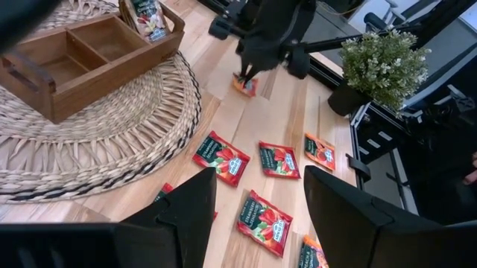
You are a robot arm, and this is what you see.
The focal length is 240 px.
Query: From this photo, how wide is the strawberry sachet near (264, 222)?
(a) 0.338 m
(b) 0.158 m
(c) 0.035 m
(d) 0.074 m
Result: (d)
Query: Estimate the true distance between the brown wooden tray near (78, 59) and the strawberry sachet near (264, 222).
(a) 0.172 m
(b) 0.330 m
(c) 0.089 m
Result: (b)
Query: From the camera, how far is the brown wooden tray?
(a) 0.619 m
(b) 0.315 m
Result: (b)
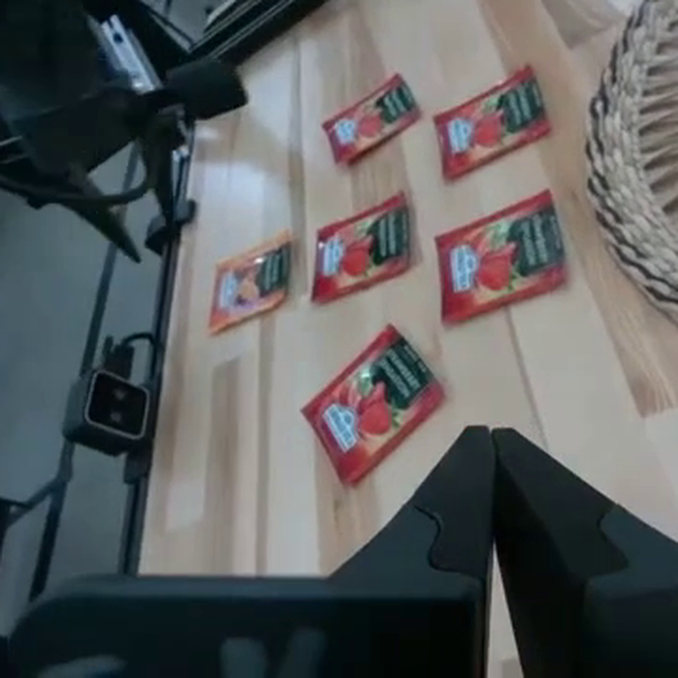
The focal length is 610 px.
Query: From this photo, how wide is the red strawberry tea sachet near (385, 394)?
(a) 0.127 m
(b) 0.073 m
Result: (b)
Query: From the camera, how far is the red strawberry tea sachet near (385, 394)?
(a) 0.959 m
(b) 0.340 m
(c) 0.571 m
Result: (b)
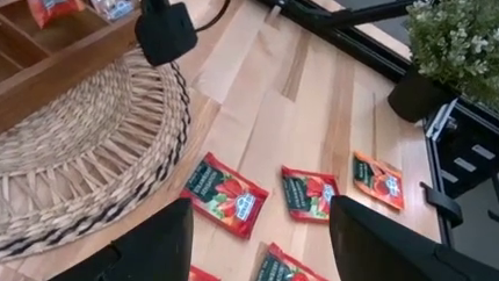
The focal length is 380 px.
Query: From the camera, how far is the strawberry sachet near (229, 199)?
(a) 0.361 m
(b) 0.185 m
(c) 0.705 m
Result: (a)
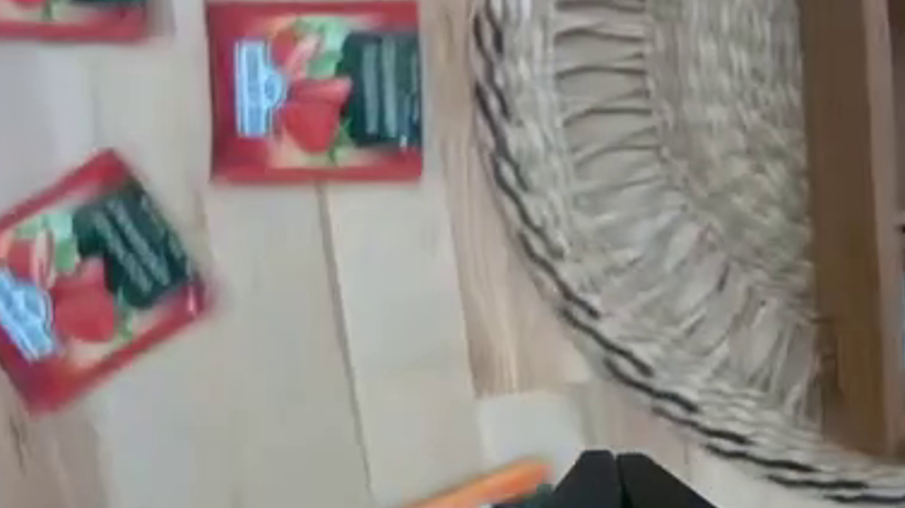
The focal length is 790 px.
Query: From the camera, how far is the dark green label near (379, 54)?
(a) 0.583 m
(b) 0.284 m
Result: (b)
